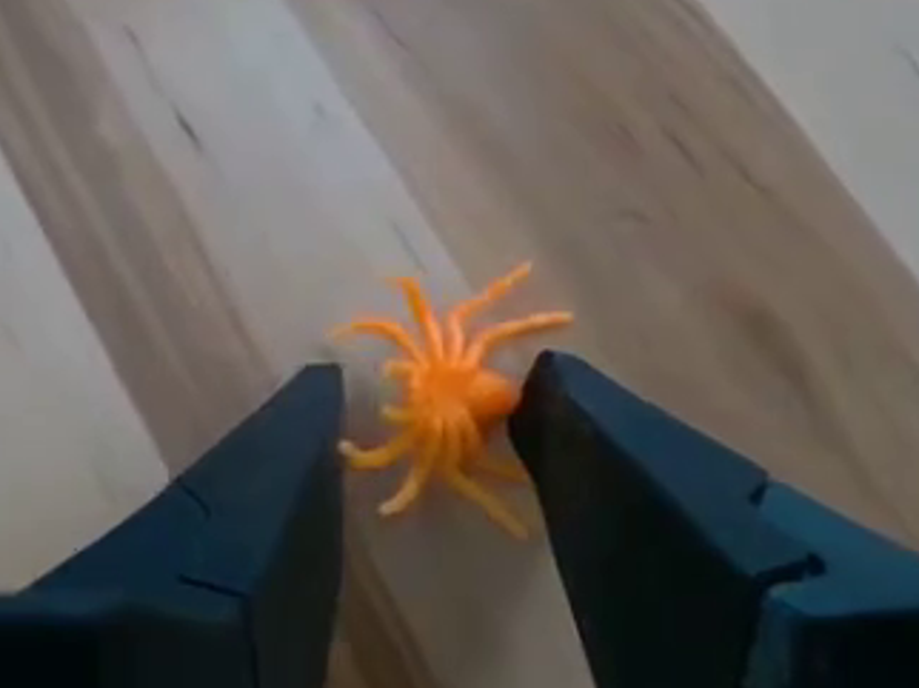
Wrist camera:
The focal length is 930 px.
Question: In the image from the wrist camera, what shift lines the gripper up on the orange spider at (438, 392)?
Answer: 0.2 cm left and 0.1 cm up.

